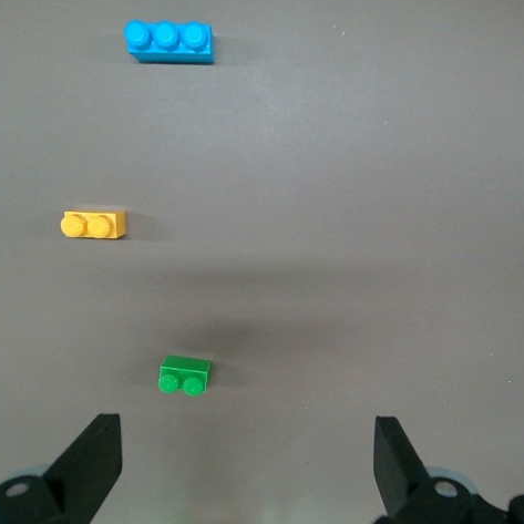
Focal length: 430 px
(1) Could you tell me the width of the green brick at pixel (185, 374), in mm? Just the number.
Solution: 63
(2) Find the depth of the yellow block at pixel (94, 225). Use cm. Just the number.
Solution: 51
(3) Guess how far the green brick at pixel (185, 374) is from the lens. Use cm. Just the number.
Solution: 56
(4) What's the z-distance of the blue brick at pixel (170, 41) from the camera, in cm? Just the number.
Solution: 47
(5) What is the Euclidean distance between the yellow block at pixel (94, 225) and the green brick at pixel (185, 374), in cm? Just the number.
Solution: 22
